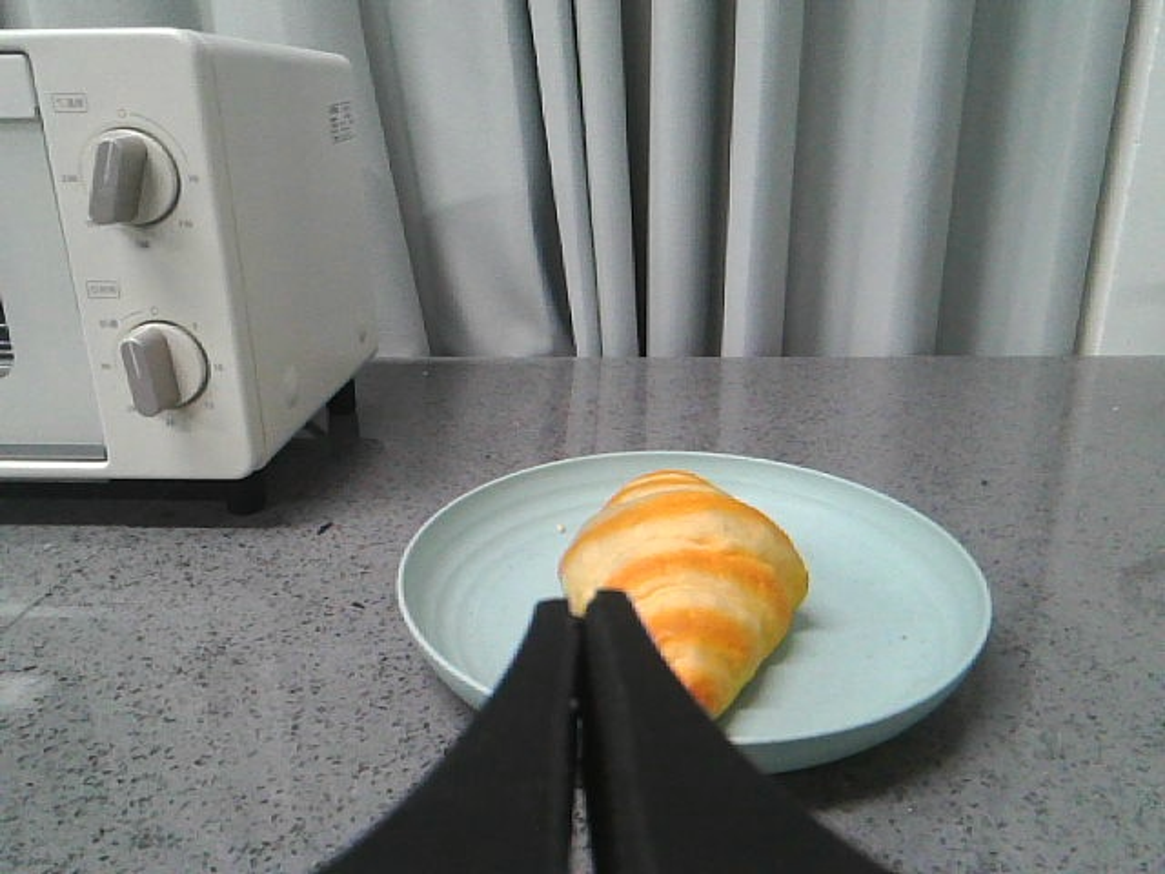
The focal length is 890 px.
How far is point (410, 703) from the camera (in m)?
0.28
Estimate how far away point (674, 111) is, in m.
0.65
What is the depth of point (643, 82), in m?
0.65
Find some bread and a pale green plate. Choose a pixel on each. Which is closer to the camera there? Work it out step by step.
Bread: at (687, 579), depth ≈ 27.4 cm
Pale green plate: at (891, 638), depth ≈ 30.4 cm
Compare the depths: 27.4 < 30.4
Answer: bread
